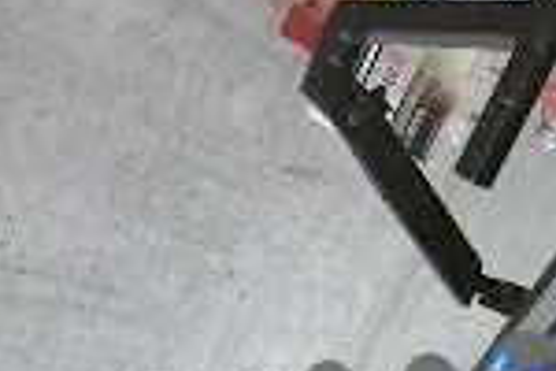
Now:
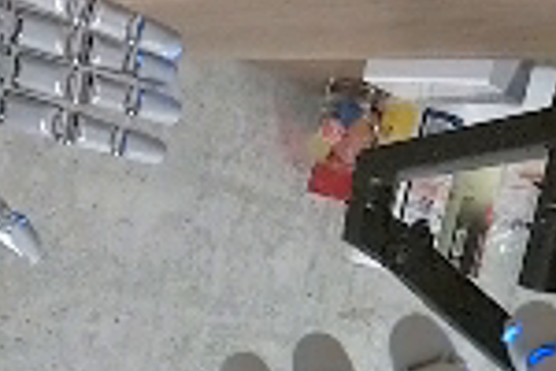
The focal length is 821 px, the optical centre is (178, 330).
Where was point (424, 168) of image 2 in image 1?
[395, 35]
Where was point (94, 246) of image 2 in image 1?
[51, 37]
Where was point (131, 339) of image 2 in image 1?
[73, 144]
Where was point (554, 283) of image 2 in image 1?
[488, 175]
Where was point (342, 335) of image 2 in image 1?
[284, 190]
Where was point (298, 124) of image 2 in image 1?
out of view
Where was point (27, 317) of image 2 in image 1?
out of view
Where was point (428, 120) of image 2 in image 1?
out of view
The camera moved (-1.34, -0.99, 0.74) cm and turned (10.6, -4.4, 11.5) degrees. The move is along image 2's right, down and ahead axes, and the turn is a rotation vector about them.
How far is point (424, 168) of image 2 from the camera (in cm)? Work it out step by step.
In image 1: (395, 35)
Lens distortion: small, but non-square pixels can throw off triangulation
Depth by eye ≈ 78.9 cm
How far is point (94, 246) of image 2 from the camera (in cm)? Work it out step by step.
In image 1: (51, 37)
Lens distortion: small, but non-square pixels can throw off triangulation
Depth by eye ≈ 103.4 cm
